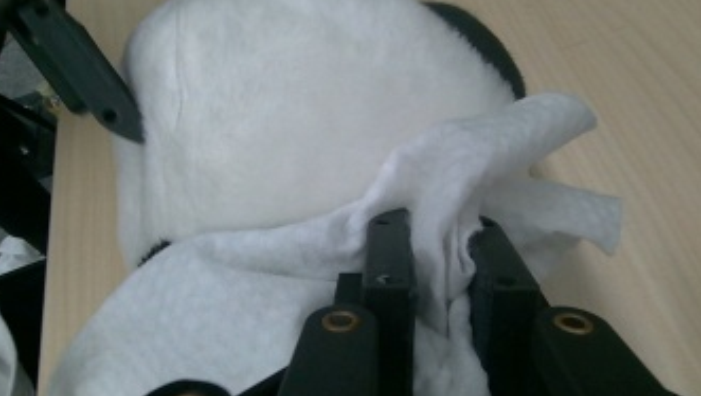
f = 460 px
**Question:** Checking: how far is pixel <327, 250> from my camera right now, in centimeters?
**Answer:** 12.2 centimeters

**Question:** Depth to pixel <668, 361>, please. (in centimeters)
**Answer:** 17.9 centimeters

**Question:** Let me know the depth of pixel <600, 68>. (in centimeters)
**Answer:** 25.6 centimeters

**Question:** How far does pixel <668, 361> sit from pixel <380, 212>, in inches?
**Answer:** 6.0 inches

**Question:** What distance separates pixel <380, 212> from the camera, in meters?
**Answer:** 0.115 meters

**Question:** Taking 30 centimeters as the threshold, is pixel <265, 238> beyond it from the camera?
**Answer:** no

